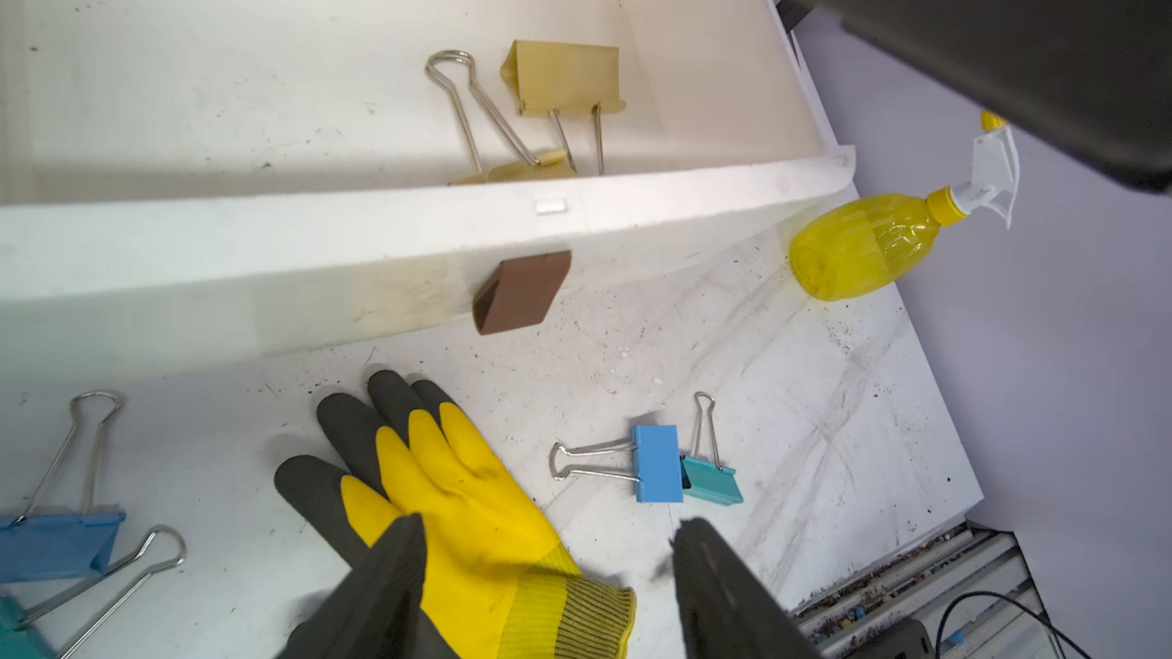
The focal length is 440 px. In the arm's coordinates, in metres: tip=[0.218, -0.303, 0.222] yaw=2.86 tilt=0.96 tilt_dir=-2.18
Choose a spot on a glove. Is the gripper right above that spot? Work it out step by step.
Glove: at (534, 623)
Going straight down, the gripper lands at: (426, 519)
Gap right in the image ~ 0.064 m
Gap up in the image ~ -0.050 m
Image right, in the arm's axes = (cos(yaw), sin(yaw)) = (cos(2.86), sin(2.86)) = (-0.961, 0.278)
Image up, in the arm's axes = (-sin(yaw), cos(yaw)) = (-0.278, -0.961)
Move = gap right * image right + gap up * image up = 0.064 * (-0.961, 0.278) + (-0.050) * (-0.278, -0.961) = (-0.048, 0.066) m
Target = tip + move = (0.218, -0.303) + (-0.048, 0.066) = (0.170, -0.237) m
Length of the move = sqrt((-0.048)**2 + 0.066**2) = 0.082 m
Lined up (within 0.02 m)? 0.082 >= 0.02, so no
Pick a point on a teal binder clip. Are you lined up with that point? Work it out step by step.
Teal binder clip: at (711, 485)
Going straight down, the gripper lands at: (426, 519)
Gap right in the image ~ 0.211 m
Gap up in the image ~ 0.017 m
Image right, in the arm's axes = (cos(yaw), sin(yaw)) = (cos(2.86), sin(2.86)) = (-0.961, 0.278)
Image up, in the arm's axes = (-sin(yaw), cos(yaw)) = (-0.278, -0.961)
Move = gap right * image right + gap up * image up = 0.211 * (-0.961, 0.278) + 0.017 * (-0.278, -0.961) = (-0.207, 0.042) m
Target = tip + move = (0.218, -0.303) + (-0.207, 0.042) = (0.011, -0.261) m
Length of the move = sqrt((-0.207)**2 + 0.042**2) = 0.211 m
Lined up (within 0.02 m)? 0.211 >= 0.02, so no
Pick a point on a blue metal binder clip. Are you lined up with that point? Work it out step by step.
Blue metal binder clip: at (654, 439)
Going straight down, the gripper lands at: (426, 519)
Gap right in the image ~ 0.162 m
Gap up in the image ~ 0.047 m
Image right, in the arm's axes = (cos(yaw), sin(yaw)) = (cos(2.86), sin(2.86)) = (-0.961, 0.278)
Image up, in the arm's axes = (-sin(yaw), cos(yaw)) = (-0.278, -0.961)
Move = gap right * image right + gap up * image up = 0.162 * (-0.961, 0.278) + 0.047 * (-0.278, -0.961) = (-0.169, 0.000) m
Target = tip + move = (0.218, -0.303) + (-0.169, 0.000) = (0.049, -0.303) m
Length of the move = sqrt((-0.169)**2 + 0.000**2) = 0.169 m
Lined up (within 0.02 m)? 0.169 >= 0.02, so no
